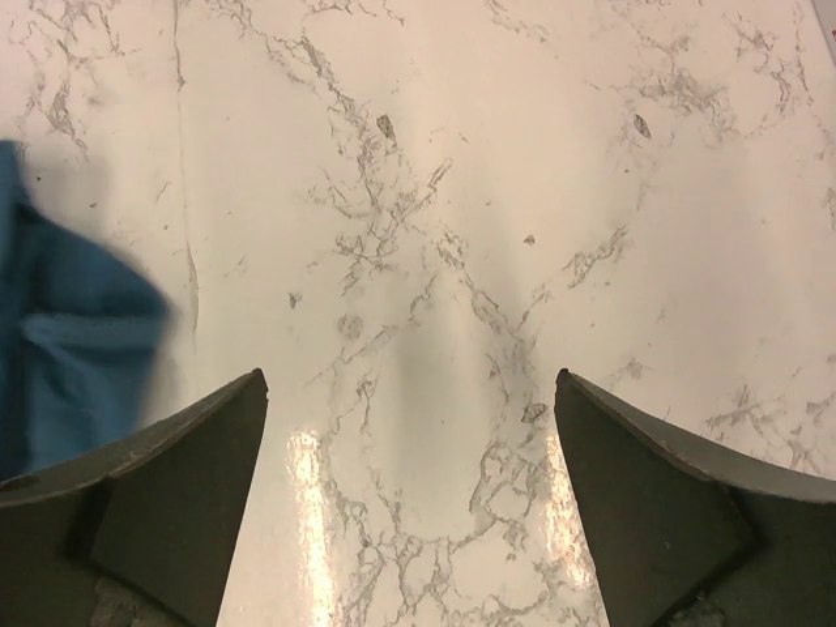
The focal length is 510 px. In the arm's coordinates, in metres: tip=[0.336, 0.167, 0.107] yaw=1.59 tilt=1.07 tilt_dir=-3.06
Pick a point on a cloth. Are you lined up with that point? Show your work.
Cloth: pixel (82, 320)
Going straight down, the gripper lands at: (436, 399)
Offset right in the image ≈ -0.177 m
Offset up in the image ≈ 0.041 m
Image right, in the arm's axes = (cos(yaw), sin(yaw)) = (cos(1.59), sin(1.59)) = (-0.019, 1.000)
Image up, in the arm's axes = (-sin(yaw), cos(yaw)) = (-1.000, -0.019)
Move = offset right × image right + offset up × image up = -0.177 × (-0.019, 1.000) + 0.041 × (-1.000, -0.019) = (-0.038, -0.178) m
Goal = tip + move = (0.336, 0.167) + (-0.038, -0.178) = (0.298, -0.011) m
Distance to move = √((-0.038)² + (-0.178)²) = 0.182 m
Lined up (within 0.02 m)? 0.182 ≥ 0.02, so no
